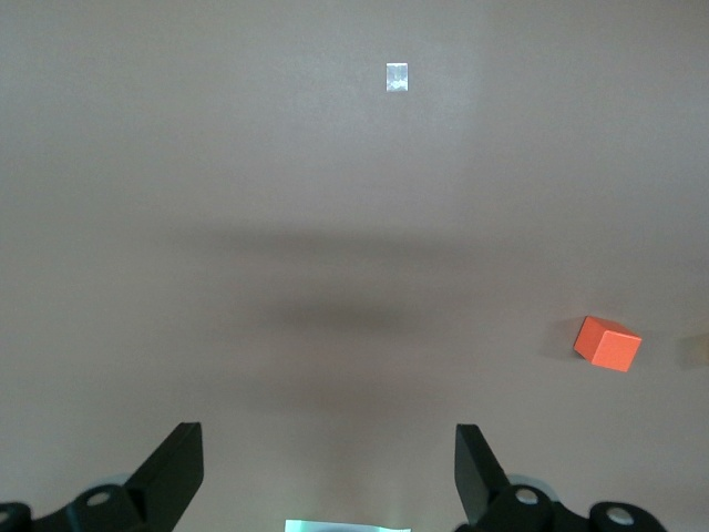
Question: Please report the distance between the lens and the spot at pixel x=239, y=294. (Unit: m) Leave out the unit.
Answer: 0.557

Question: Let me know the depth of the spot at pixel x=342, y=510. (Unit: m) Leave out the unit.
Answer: 0.653

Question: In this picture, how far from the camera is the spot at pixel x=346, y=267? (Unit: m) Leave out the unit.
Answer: 0.549

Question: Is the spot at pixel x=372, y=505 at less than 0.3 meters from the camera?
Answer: nope

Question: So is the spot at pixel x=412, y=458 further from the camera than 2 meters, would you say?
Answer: nope

